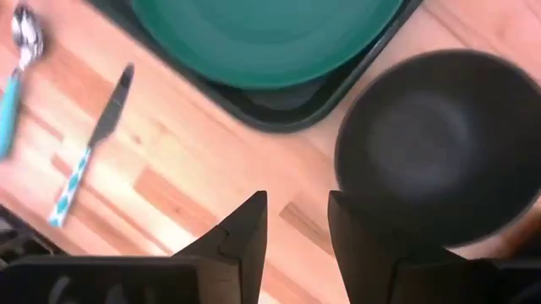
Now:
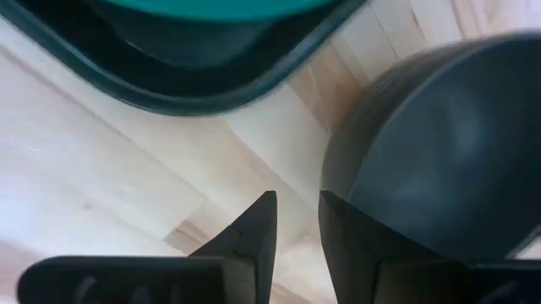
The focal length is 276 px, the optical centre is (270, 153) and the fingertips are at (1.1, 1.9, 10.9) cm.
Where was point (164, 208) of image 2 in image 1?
[277, 192]
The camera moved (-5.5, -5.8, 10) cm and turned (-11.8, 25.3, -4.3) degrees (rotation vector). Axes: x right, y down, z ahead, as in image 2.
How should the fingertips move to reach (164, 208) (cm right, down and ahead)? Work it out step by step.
In image 1: (277, 192)
Lens distortion: small
Without the rotation = (277, 192) rotated by (11.8, -25.3, 4.3) degrees = (147, 130)
Shift in y = 130 - 208 = -78 px
Pixels from centre = 130 - 153 = -23 px
Depth = (focal length × move down - pixels from centre × move ahead) / shift = (276 × (-5.8) - (-23) × 10) / (-78) = (-1600.8 - (-230)) / (-78) = -1370.8 / (-78) = 17.6 cm
Right of the camera = (x - centre x) × depth / focal length = (164 - 270) × 17.6 / 276 = -6.8 cm
Down from the camera = (y - centre y) × depth / focal length = (208 - 153) × 17.6 / 276 = 3.5 cm
From the fingertips = (right, down, depth) - fingertips = (-6.8, 3.5, 17.6) - (1.1, 1.9, 10.9) = (-7.9, 1.6, 6.7) cm
Would the fingertips close on that exact spot? no
